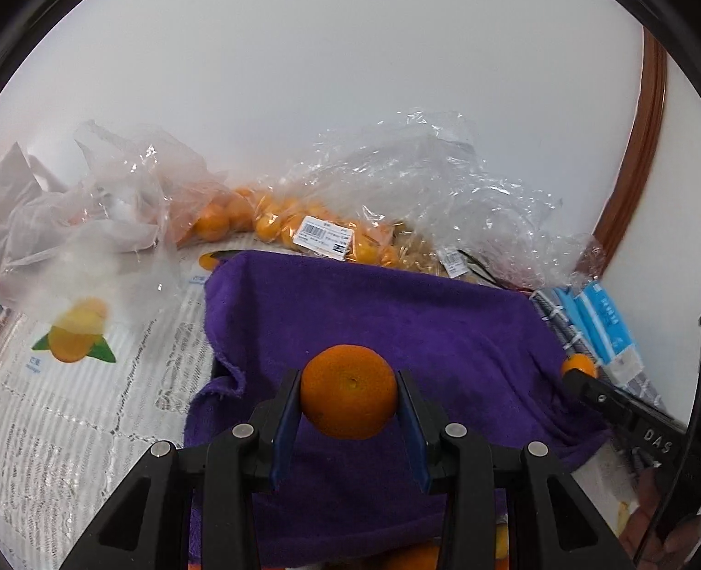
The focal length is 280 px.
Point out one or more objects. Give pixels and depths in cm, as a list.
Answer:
- purple towel (399, 326): 24.8 cm

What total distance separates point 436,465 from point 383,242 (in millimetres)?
269

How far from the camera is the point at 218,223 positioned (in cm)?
27.5

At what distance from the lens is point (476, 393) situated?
0.20 m

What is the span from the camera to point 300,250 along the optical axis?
296 millimetres

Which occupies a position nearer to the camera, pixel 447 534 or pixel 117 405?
pixel 447 534

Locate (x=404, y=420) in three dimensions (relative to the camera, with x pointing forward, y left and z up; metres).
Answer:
(0.089, -0.019, -0.047)

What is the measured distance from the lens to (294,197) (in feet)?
1.05

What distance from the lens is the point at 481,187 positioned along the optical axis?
14.77 inches

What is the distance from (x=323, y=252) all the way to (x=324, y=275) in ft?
0.21

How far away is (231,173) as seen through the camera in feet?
1.10

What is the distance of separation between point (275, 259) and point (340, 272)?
0.06 m

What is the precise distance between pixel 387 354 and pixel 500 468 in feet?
0.52

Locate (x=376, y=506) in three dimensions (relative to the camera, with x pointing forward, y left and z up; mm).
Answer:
(119, -15, -120)

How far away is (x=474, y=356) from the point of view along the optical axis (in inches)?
9.49

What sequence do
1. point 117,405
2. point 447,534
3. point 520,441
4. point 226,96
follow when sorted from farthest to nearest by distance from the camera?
1. point 226,96
2. point 520,441
3. point 117,405
4. point 447,534

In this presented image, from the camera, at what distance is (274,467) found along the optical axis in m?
0.06

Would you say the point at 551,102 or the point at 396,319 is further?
the point at 551,102
